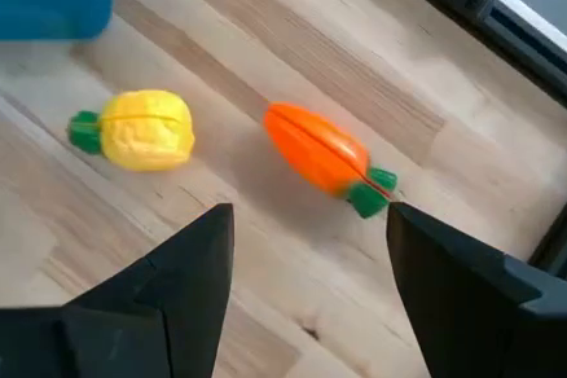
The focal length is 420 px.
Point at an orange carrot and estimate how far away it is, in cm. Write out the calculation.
Location: (326, 157)
Endpoints: (308, 182), (344, 131)
Span in the image = √((344 − 308)² + (182 − 131)²) = 62 px
Physical span ≈ 3.7 cm
Depth = focal length × physical span / span in the image = 420 × 3.7 / 62 = 25.1 cm
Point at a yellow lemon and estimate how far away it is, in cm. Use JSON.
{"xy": [145, 130], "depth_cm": 23.2}
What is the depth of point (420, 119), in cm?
28.8
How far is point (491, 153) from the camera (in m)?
0.29
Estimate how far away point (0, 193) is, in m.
0.27
